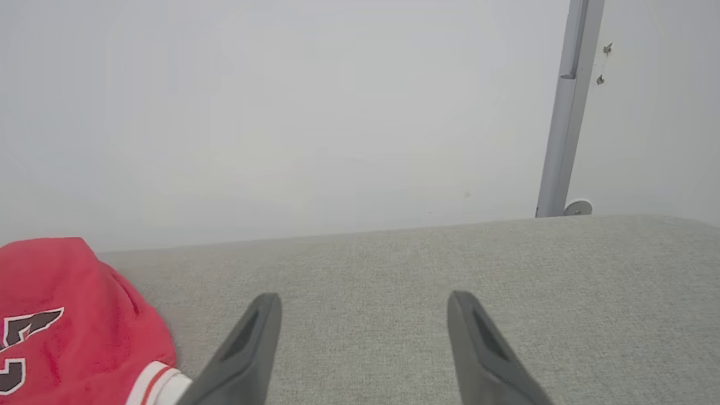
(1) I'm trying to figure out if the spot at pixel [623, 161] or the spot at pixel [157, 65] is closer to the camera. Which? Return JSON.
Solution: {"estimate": "spot at pixel [157, 65]"}
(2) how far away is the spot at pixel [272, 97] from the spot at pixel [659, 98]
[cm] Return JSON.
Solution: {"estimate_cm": 56.1}
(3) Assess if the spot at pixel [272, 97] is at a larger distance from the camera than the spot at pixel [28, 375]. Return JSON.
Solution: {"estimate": true}
